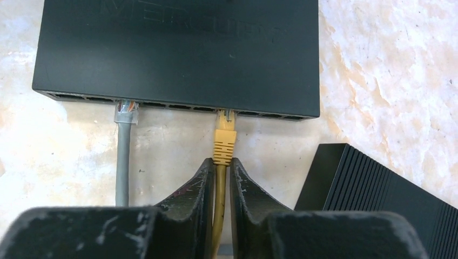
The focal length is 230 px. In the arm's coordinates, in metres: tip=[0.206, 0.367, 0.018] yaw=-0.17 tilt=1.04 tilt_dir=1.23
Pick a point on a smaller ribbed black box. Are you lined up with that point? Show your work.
Smaller ribbed black box: pixel (350, 183)
Where the gripper would land if lowered vertically: (220, 163)
Offset right in the image ≈ 0.078 m
Offset up in the image ≈ -0.013 m
Image right, in the arm's axes = (cos(yaw), sin(yaw)) = (cos(-0.17), sin(-0.17)) = (0.986, -0.169)
Image up, in the arm's axes = (-sin(yaw), cos(yaw)) = (0.169, 0.986)
Move = offset right · image right + offset up · image up = 0.078 · (0.986, -0.169) + (-0.013) · (0.169, 0.986) = (0.075, -0.026) m
New position = tip + move = (0.206, 0.367) + (0.075, -0.026) = (0.281, 0.341) m
Length of the move = √(0.075² + (-0.026)²) = 0.079 m
Lined up (within 0.02 m)? 0.079 ≥ 0.02, so no
